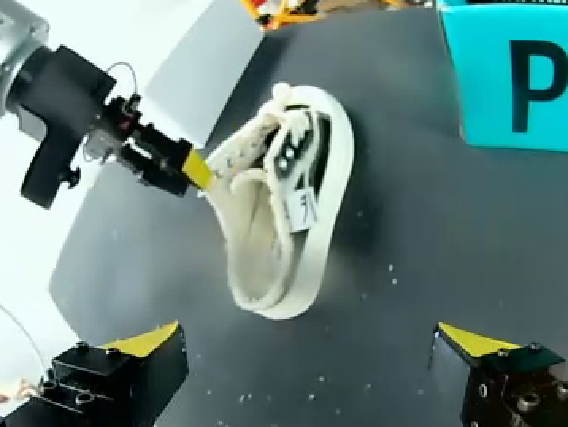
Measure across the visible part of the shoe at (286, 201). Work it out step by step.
Real size ≈ 12.1 cm
Edges: (210, 182), (336, 214)
Size in pixels = √((336 − 210)² + (214 − 182)²) = 130 px
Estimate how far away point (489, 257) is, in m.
0.25
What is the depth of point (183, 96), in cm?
46.0
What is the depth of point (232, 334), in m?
0.33
